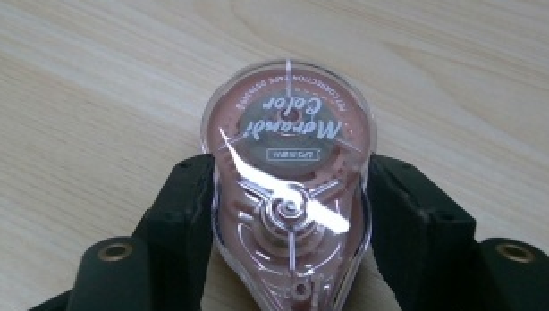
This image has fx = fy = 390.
Find the depth of the spot at column 18, row 238. No need to be exact. Answer in a sentence.
It's roughly 4 inches from the lens.
Out of the spot at column 496, row 224 and the spot at column 439, row 22, which is closer in? Tell me briefly.
Should be the spot at column 496, row 224.
depth of the spot at column 115, row 184 relative to the spot at column 278, row 97, how much more
No need to be exact. Tell me briefly.
1 inch.
Please determine how far apart the spot at column 115, row 184 and the spot at column 496, row 224 are. No need to be exact. Tell me briefly.
5 inches
What's the distance to the spot at column 4, row 292 from the camera position? No need to be exact. Answer in a sentence.
The depth is 4 inches.
